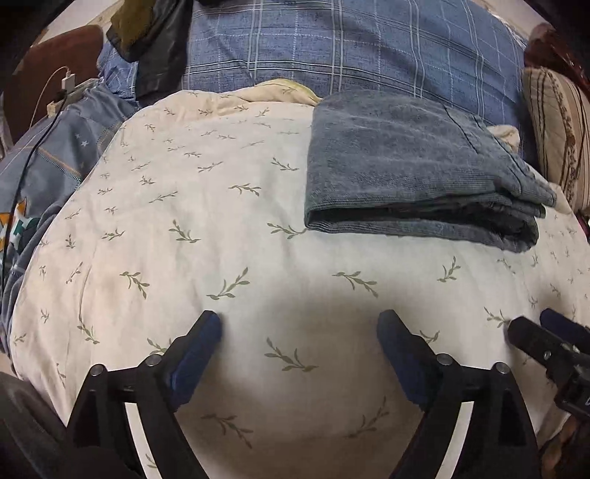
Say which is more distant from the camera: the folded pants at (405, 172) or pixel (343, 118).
pixel (343, 118)
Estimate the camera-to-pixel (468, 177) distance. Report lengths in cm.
11.0 cm
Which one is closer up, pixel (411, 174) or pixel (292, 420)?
pixel (292, 420)
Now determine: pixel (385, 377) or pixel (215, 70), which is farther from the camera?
pixel (215, 70)
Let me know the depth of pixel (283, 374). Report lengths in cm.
9.8 cm
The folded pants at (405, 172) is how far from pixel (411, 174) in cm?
0.4 cm
